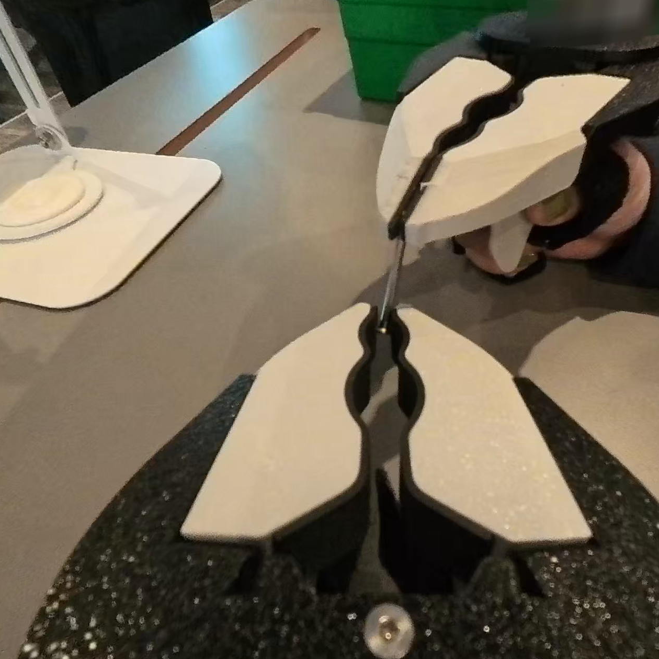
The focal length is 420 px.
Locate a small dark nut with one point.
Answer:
(382, 329)

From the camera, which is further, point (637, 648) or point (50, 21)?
point (50, 21)

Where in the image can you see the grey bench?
(154, 379)

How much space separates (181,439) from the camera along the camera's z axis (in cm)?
8.4

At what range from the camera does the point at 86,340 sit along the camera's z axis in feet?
0.827

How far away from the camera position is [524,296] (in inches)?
8.64

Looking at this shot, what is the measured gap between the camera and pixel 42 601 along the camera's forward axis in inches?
6.51

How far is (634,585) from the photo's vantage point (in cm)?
5.2

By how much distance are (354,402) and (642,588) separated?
6.1cm

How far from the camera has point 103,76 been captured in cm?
85.8

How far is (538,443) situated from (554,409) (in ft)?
0.038

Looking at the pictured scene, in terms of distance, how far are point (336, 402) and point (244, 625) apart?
0.044m

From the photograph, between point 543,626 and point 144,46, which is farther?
point 144,46

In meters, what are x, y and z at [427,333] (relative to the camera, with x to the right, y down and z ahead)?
(0.027, 0.002, 0.109)

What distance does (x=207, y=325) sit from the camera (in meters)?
0.245

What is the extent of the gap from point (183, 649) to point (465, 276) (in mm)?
221

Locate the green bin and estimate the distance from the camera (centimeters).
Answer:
(425, 26), 33.0 centimeters

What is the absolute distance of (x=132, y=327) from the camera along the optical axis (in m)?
0.253

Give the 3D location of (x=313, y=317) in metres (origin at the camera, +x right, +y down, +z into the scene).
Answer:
(-0.006, -0.006, 0.235)

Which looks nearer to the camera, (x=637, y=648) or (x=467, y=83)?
(x=637, y=648)
